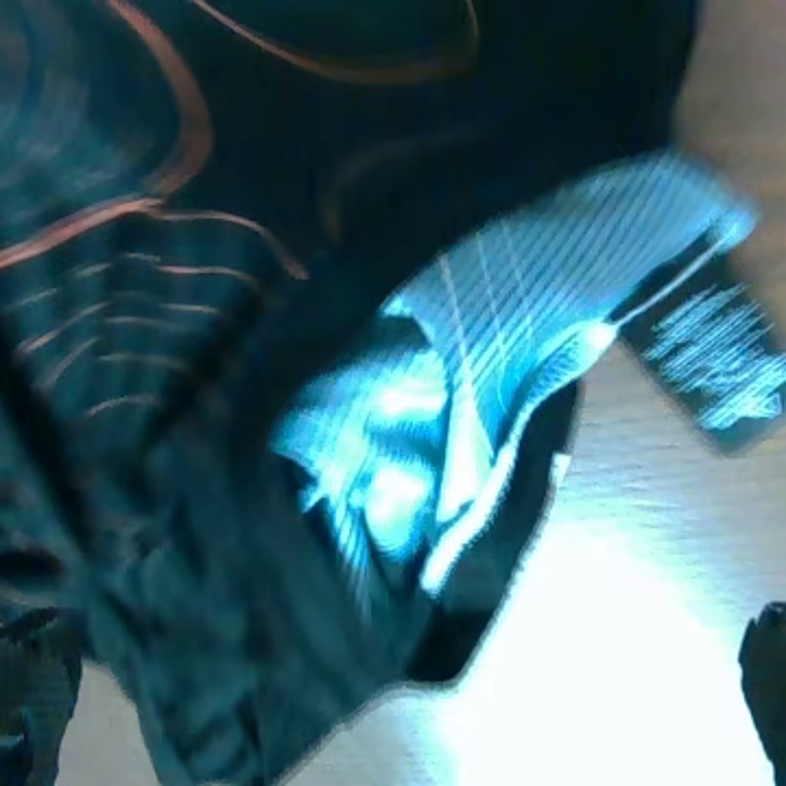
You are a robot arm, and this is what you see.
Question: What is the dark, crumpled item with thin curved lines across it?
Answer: A piece of dark, patterned fabric-like material

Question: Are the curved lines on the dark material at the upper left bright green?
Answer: No, the curved lines on the dark material at the upper left are orange-brown.

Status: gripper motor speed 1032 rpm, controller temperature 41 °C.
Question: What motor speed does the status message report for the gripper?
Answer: The status message reports a gripper motor speed of 1032 rpm.

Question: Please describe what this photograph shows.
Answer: The photograph shows a blurry close-up of dark, crumpled fabric-like material with curved line markings and a brightly lit, pale blue striped area, lying on a light surface with a strong glare.

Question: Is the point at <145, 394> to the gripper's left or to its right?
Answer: left

